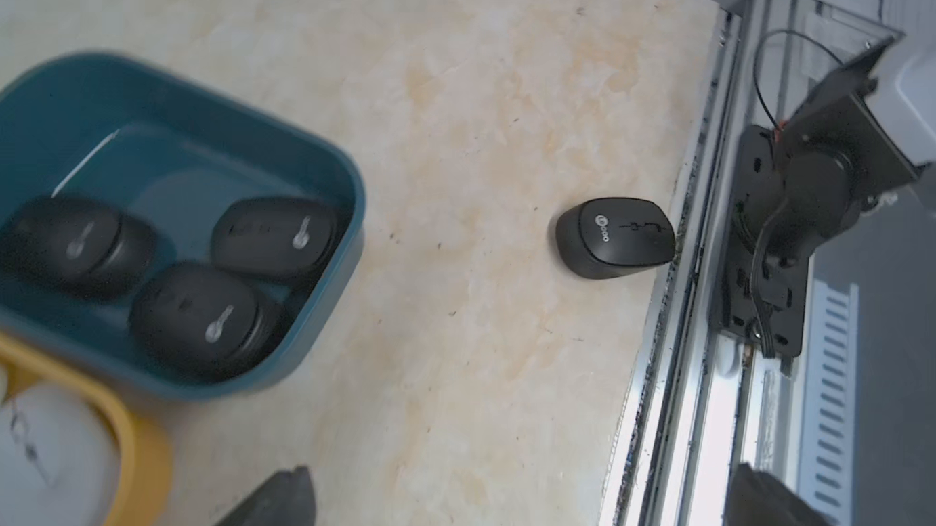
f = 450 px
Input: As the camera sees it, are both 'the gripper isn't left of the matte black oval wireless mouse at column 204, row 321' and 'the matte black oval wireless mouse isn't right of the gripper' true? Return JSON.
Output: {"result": "yes"}
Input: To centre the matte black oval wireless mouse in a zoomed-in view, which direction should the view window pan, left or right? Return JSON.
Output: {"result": "left"}
